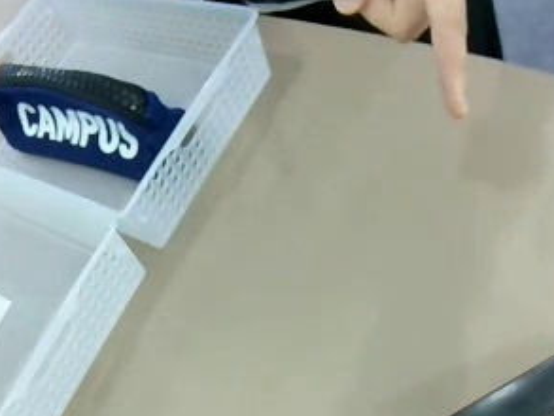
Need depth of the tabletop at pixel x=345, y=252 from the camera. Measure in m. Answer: 0.500
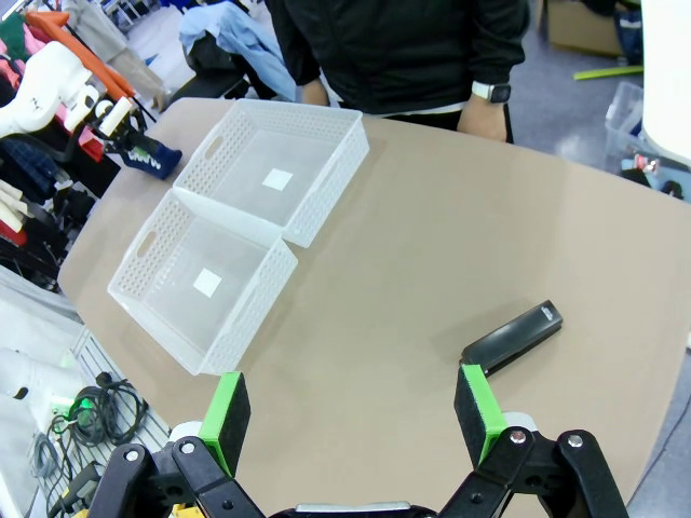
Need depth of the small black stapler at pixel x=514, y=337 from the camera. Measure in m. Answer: 0.364
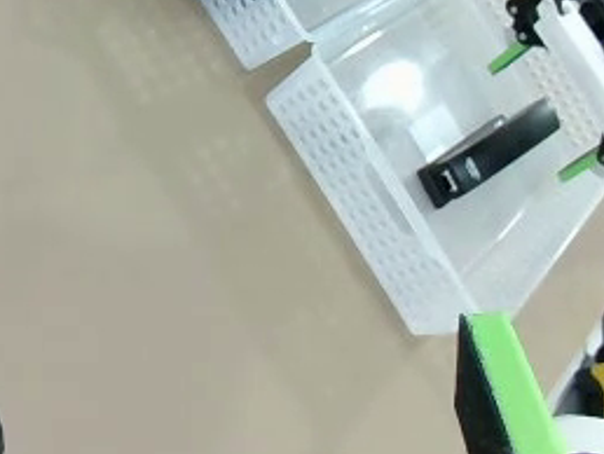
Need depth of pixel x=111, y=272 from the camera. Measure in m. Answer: 0.466
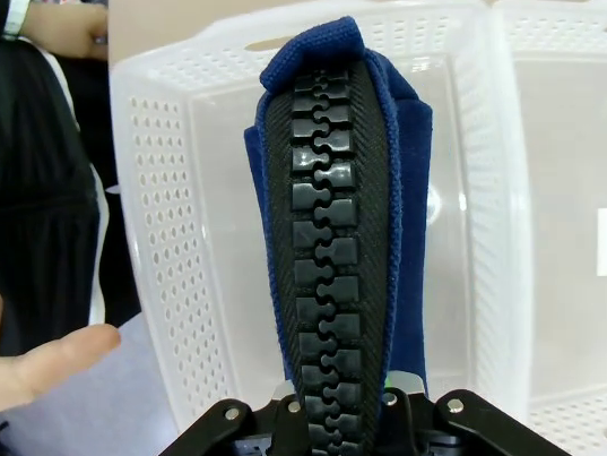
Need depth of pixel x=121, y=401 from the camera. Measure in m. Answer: 1.506
